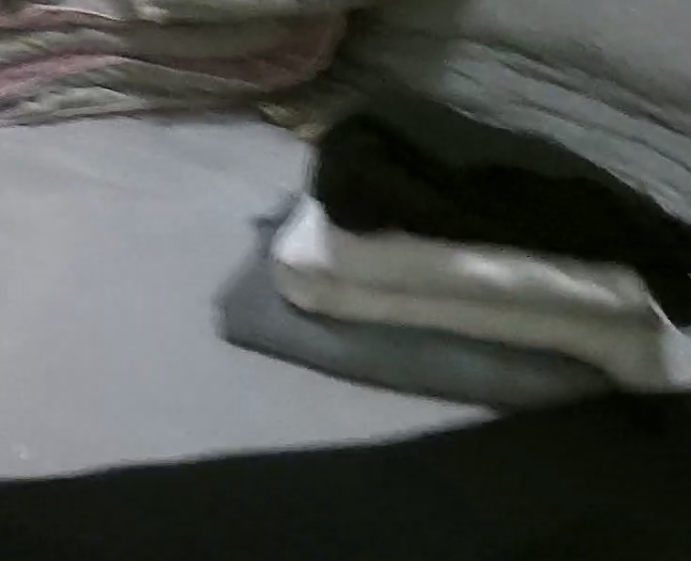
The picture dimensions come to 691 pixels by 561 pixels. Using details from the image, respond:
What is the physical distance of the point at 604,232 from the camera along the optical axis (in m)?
0.272

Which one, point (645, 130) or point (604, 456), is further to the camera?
point (645, 130)

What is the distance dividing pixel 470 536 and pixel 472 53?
0.660 metres

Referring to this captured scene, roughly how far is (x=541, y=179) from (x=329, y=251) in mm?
94

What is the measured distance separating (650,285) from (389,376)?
12.1 cm

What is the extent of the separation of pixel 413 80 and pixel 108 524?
71.7 cm

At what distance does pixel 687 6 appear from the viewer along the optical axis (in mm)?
586

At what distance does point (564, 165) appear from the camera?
11.19 inches

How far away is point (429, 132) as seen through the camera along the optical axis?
0.296 metres

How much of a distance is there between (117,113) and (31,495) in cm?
61.5

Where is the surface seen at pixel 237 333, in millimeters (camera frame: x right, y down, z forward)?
(-50, 23, 323)

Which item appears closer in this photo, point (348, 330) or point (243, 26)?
point (348, 330)

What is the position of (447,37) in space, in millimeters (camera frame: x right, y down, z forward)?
(107, -290, 792)

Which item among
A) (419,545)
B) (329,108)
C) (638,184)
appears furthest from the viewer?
(329,108)

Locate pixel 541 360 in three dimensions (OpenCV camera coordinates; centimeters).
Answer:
(8.8, 3.5, 30.8)

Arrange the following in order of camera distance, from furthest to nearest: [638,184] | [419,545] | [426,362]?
[638,184] > [426,362] > [419,545]

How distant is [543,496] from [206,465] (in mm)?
122

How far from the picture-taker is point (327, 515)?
220 mm

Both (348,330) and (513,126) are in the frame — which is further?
(513,126)

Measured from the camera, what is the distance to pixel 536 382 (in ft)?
1.005

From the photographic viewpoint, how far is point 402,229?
0.293 meters

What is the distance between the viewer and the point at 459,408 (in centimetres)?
30.8

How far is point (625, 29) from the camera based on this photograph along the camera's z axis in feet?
2.047
